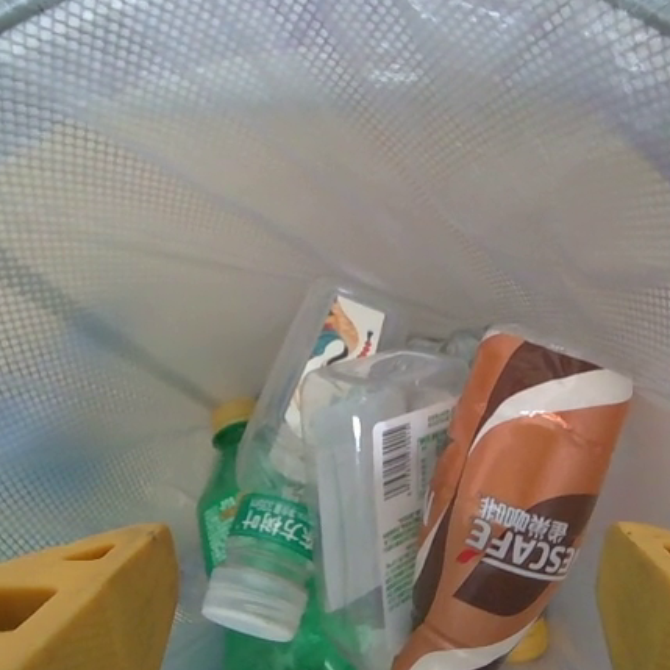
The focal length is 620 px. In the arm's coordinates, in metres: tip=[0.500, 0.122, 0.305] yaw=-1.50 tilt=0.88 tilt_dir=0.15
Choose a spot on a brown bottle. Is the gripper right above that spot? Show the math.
Brown bottle: at (519, 523)
Going straight down, the gripper lands at: (429, 575)
Error right in the picture ≈ 0.030 m
Error up in the picture ≈ 0.016 m
Picture right, in the arm's axes = (cos(yaw), sin(yaw)) = (cos(-1.50), sin(-1.50)) = (0.071, -0.997)
Picture up, in the arm's axes = (-sin(yaw), cos(yaw)) = (0.997, 0.071)
Move = error right × picture right + error up × picture up = 0.030 × (0.071, -0.997) + 0.016 × (0.997, 0.071) = (0.018, -0.029) m
Target = tip + move = (0.500, 0.122) + (0.018, -0.029) = (0.518, 0.093) m
Length of the move = √(0.018² + (-0.029)²) = 0.034 m
Lined up (within 0.02 m)? 0.034 ≥ 0.02, so no
